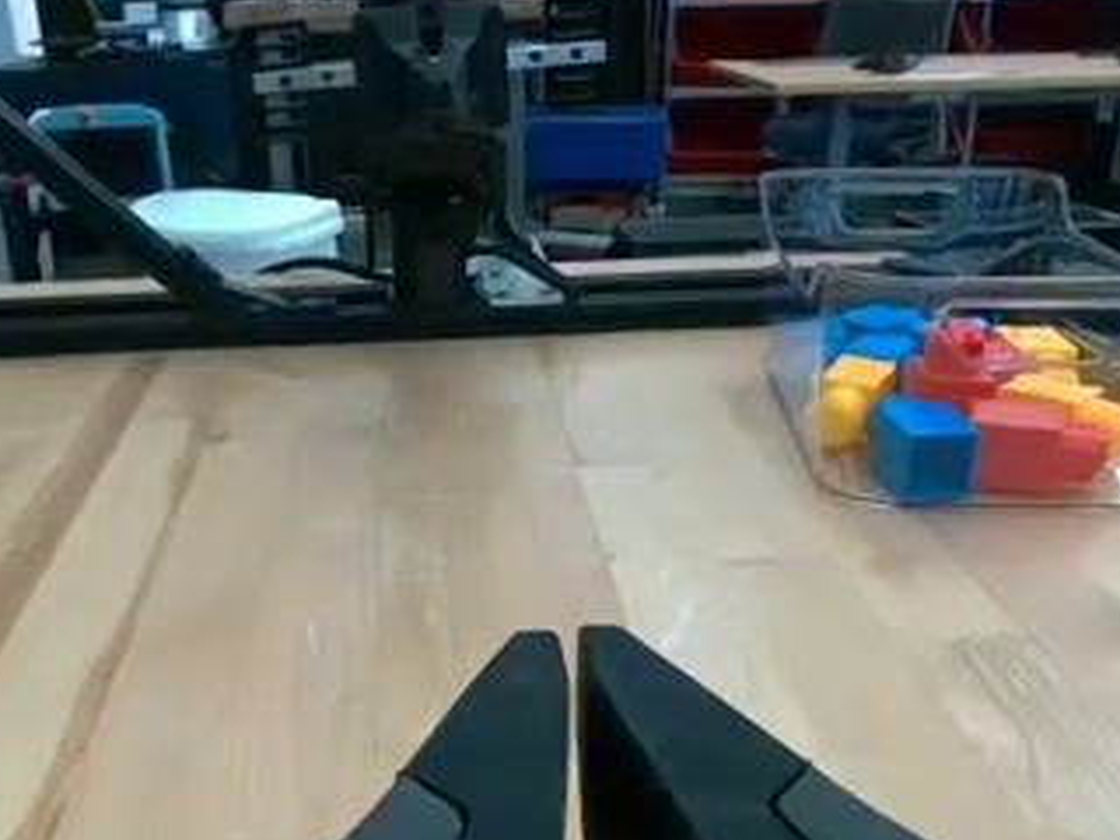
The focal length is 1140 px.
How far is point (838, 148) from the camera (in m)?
3.31
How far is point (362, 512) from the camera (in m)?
0.52
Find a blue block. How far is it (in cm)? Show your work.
Pixel: (918, 432)
Opposite edges: (922, 400), (922, 502)
Apparent size = 502 - 400 = 102 px
True size ≈ 4.7 cm
Depth = focal length * true size / apparent size = 1140 * 4.7 / 102 = 52.5 cm
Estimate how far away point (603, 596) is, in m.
0.44
